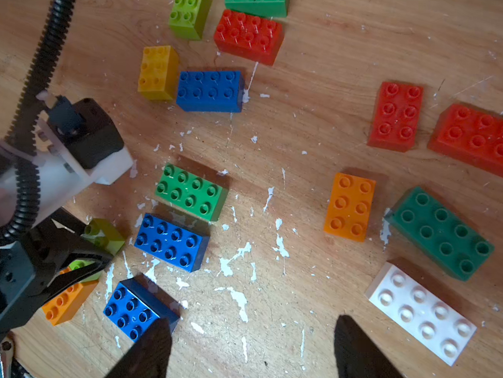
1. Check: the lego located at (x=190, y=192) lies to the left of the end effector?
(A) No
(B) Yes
B
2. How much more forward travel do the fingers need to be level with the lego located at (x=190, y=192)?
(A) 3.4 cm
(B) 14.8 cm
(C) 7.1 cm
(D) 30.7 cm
B
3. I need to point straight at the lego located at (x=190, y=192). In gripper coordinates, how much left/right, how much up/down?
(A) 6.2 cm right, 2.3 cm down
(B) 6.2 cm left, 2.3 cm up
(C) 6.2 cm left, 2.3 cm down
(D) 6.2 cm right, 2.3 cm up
C
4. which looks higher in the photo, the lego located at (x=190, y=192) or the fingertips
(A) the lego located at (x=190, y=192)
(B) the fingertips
A
